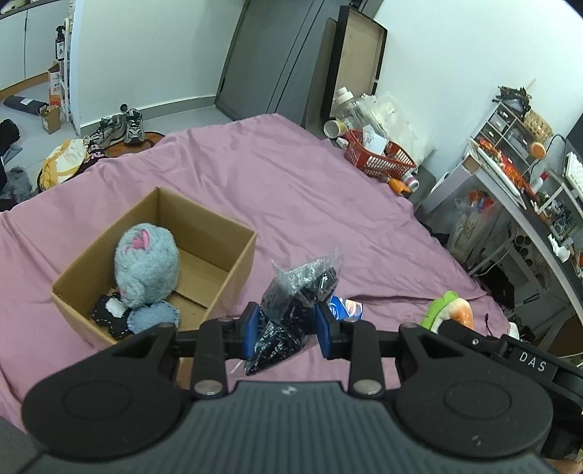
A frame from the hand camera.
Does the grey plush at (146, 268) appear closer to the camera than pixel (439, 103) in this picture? Yes.
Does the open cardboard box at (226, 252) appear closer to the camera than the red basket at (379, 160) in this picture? Yes.
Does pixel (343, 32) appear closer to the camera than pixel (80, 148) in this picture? Yes.
